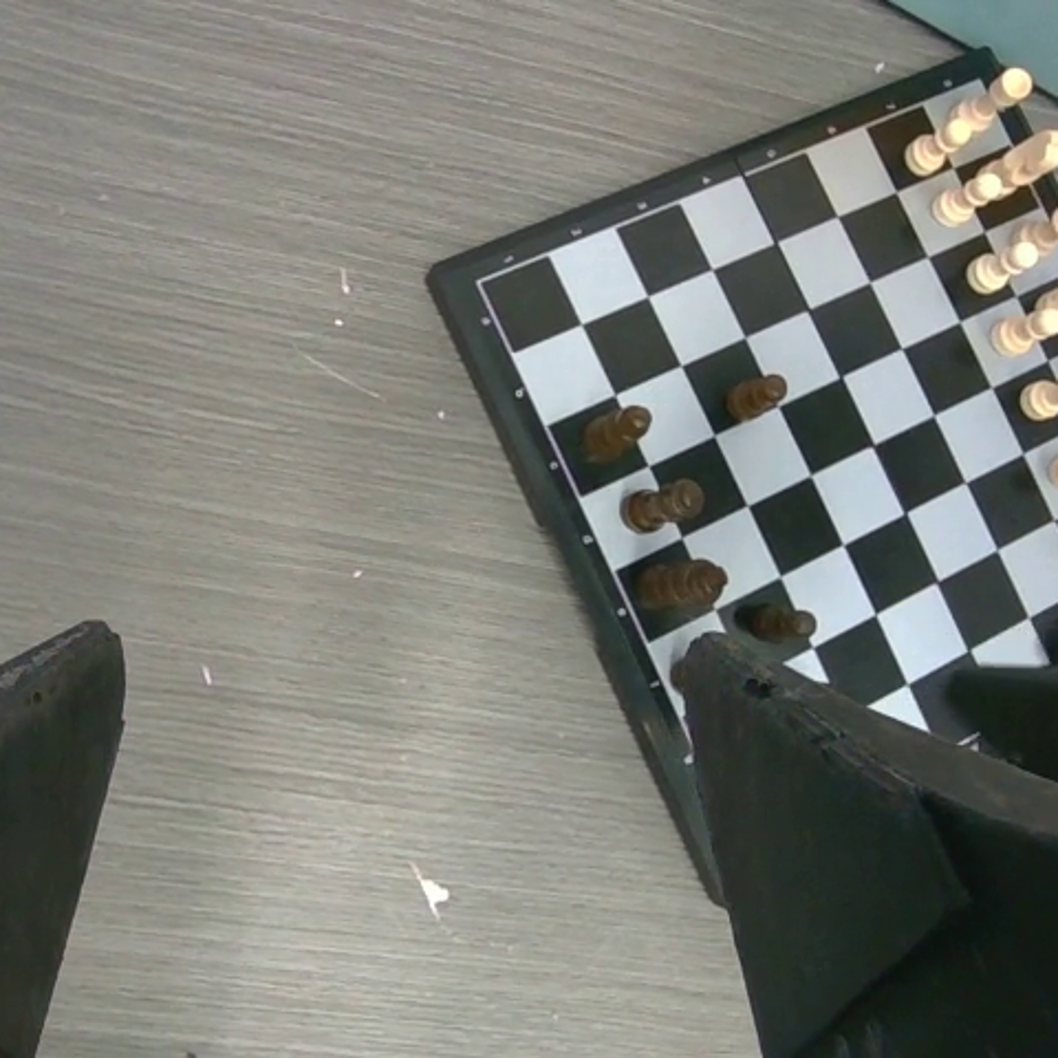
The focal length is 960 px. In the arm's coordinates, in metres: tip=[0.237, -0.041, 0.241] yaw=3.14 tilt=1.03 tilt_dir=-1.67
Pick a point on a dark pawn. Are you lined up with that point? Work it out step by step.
Dark pawn: pixel (613, 430)
Going straight down, the gripper lands at: (311, 667)
Error right in the image ≈ 0.106 m
Error up in the image ≈ 0.085 m
Image right, in the arm's axes = (cos(yaw), sin(yaw)) = (cos(3.14), sin(3.14)) = (-1.000, 0.002)
Image up, in the arm's axes = (-sin(yaw), cos(yaw)) = (-0.002, -1.000)
Move = error right × image right + error up × image up = 0.106 × (-1.000, 0.002) + 0.085 × (-0.002, -1.000) = (-0.106, -0.085) m
Goal = tip + move = (0.237, -0.041) + (-0.106, -0.085) = (0.131, -0.126) m
Distance to move = √((-0.106)² + (-0.085)²) = 0.136 m
Lined up (within 0.02 m)? 0.136 ≥ 0.02, so no
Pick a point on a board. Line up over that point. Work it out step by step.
Board: pixel (770, 263)
Going straight down, the gripper lands at: (311, 667)
Error right in the image ≈ 0.188 m
Error up in the image ≈ 0.168 m
Image right, in the arm's axes = (cos(yaw), sin(yaw)) = (cos(3.14), sin(3.14)) = (-1.000, 0.002)
Image up, in the arm's axes = (-sin(yaw), cos(yaw)) = (-0.002, -1.000)
Move = error right × image right + error up × image up = 0.188 × (-1.000, 0.002) + 0.168 × (-0.002, -1.000) = (-0.188, -0.168) m
Goal = tip + move = (0.237, -0.041) + (-0.188, -0.168) = (0.049, -0.209) m
Distance to move = √((-0.188)² + (-0.168)²) = 0.252 m
Already lined up (within 0.02 m)? 0.252 ≥ 0.02, so no
